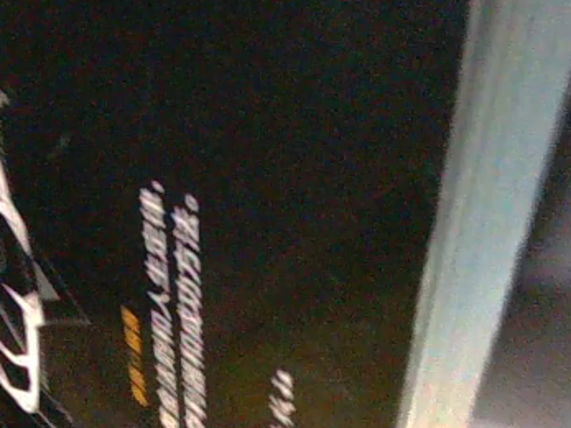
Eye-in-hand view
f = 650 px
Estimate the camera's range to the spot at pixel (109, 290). 4 inches.
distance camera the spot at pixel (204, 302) 4 inches.
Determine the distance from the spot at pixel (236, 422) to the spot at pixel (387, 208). 2 inches.
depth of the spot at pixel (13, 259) 5 inches.
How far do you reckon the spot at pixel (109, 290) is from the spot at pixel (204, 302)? 1 inch.
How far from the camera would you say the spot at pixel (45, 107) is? 4 inches.
